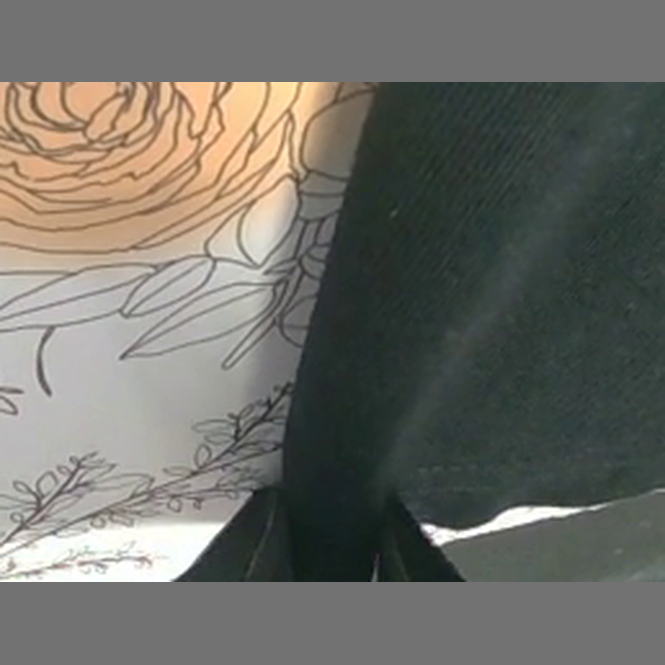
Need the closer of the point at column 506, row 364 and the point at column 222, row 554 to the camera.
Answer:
the point at column 222, row 554
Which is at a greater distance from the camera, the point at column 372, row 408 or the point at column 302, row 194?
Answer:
the point at column 372, row 408
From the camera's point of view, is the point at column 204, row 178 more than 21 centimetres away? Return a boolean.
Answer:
false
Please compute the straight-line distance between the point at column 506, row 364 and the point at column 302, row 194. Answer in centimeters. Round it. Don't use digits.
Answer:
five centimetres
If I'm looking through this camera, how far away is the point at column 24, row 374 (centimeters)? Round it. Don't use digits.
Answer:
eleven centimetres
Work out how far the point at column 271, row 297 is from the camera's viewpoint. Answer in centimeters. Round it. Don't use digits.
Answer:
eleven centimetres
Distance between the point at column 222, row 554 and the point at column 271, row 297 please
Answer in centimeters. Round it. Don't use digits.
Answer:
three centimetres
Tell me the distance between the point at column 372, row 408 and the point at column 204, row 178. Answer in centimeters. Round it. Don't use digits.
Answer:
four centimetres
